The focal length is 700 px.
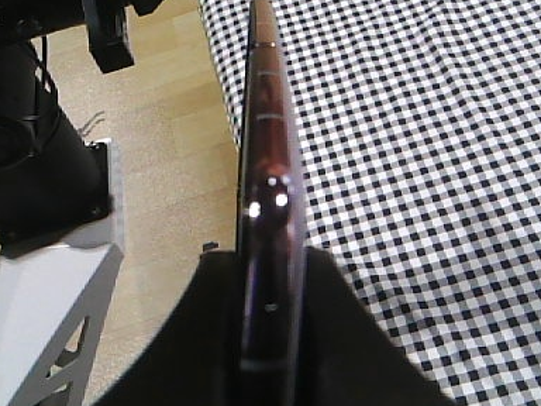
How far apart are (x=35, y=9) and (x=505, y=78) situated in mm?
686

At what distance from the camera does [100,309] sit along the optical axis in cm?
60.4

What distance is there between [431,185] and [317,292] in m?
0.773

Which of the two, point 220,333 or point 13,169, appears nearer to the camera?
point 220,333

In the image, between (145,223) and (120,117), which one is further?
(120,117)

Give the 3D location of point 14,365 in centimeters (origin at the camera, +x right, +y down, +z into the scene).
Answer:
(-19.6, 12.4, 55.3)

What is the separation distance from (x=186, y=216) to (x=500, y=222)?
85.7 centimetres

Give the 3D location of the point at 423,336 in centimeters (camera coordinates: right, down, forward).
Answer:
(16.0, 13.8, 75.3)

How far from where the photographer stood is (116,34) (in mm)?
387

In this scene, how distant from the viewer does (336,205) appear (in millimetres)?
855

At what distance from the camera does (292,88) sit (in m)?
0.964

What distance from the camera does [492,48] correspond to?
95.0 cm

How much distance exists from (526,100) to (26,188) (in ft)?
2.100

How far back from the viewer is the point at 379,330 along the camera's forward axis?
0.308ft

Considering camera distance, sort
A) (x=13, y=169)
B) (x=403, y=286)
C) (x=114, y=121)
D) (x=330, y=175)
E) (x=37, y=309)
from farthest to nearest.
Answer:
(x=114, y=121) > (x=330, y=175) > (x=403, y=286) > (x=37, y=309) > (x=13, y=169)

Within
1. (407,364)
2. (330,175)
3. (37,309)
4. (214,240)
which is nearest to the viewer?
(407,364)

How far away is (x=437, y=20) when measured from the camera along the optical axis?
3.274 feet

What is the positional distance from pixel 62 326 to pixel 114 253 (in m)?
0.069

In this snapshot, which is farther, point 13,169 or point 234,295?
point 13,169

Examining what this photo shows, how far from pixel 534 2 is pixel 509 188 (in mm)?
330

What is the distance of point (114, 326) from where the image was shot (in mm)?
1424

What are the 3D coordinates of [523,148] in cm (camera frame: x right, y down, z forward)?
(30.9, -6.7, 85.5)

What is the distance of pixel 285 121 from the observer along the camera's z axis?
0.119m
